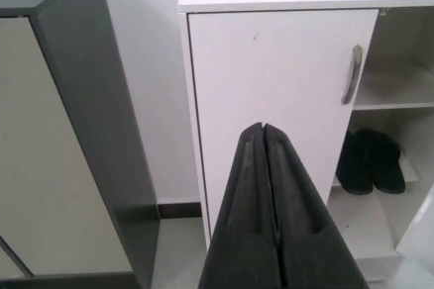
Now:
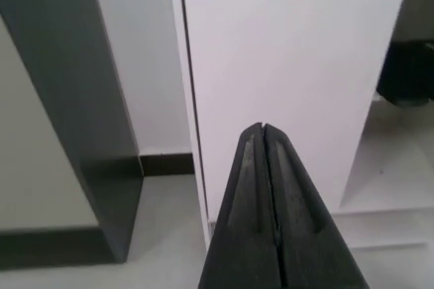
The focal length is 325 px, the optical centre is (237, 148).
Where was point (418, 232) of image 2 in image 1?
[375, 272]
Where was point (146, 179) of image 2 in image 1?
[162, 221]
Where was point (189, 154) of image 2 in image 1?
[197, 203]
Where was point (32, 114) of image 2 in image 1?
[95, 206]
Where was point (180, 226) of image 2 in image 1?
[191, 263]
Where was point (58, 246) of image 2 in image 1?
[97, 282]
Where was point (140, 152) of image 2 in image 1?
[157, 201]
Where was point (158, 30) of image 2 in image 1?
[175, 118]
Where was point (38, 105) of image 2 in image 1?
[100, 201]
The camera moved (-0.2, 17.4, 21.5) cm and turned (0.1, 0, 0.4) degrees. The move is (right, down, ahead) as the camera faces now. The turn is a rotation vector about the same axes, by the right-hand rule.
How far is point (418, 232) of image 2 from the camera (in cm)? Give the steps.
Same point in image 1: (375, 272)
Lens distortion: small
Without the rotation = (375, 272) rotated by (-0.1, 0, -0.4) degrees = (376, 272)
Disparity in x = 376 - 418 = -42 px
Pixels from centre = 376 - 237 = 139 px
Depth = (focal length * move right - pixels from centre * move ahead) / disparity = (325 * (-0.2) - 139 * 21.5) / (-42) = (-65 - 2988.5) / (-42) = -3053.5 / (-42) = 72.7 cm
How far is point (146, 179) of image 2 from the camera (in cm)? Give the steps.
Same point in image 1: (162, 221)
Lens distortion: small
Without the rotation = (162, 221) rotated by (-0.1, 0, -0.4) degrees = (162, 222)
Disparity in y = 222 - 179 = 43 px
Pixels from centre = 222 - 148 = 74 px
Depth = (focal length * move down - pixels from centre * move ahead) / disparity = (325 * 17.4 - 74 * 21.5) / 43 = (5655 - 1591) / 43 = 4064 / 43 = 94.5 cm
